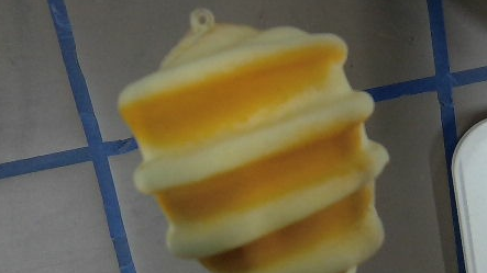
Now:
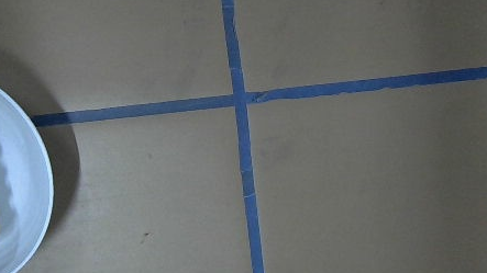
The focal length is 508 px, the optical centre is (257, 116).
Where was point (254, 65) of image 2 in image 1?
[110, 107]
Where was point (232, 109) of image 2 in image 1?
[89, 164]
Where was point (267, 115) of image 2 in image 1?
[135, 168]
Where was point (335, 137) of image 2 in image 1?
hidden
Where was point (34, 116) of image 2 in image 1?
out of view
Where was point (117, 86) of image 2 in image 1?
out of view
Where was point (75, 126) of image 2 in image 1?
out of view
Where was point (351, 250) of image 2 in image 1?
out of view
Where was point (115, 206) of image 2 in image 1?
out of view
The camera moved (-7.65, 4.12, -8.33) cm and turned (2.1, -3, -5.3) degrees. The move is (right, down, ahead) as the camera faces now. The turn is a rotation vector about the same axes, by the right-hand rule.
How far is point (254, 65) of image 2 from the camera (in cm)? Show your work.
Same point in image 1: (110, 107)
Lens distortion: small
With the camera's turn undone = (110, 107) rotated by (-2.1, 3, 5.3) degrees = (139, 113)
Shift in x = 139 - 254 = -115 px
Pixels from centre = 139 - 257 = -118 px
Depth = (focal length × move right - pixels from centre × move ahead) / shift = (508 × (-7.65) - (-118) × (-8.33)) / (-115) = (-3886.2 - 982.94) / (-115) = -4869.14 / (-115) = 42.3 cm
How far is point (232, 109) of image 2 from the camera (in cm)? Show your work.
Same point in image 1: (89, 164)
Lens distortion: small
With the camera's turn undone = (89, 164) rotated by (-2.1, 3, 5.3) degrees = (113, 168)
Shift in x = 113 - 232 = -119 px
Pixels from centre = 113 - 257 = -144 px
Depth = (focal length × move right - pixels from centre × move ahead) / shift = (508 × (-7.65) - (-144) × (-8.33)) / (-119) = (-3886.2 - 1199.52) / (-119) = -5085.72 / (-119) = 42.7 cm
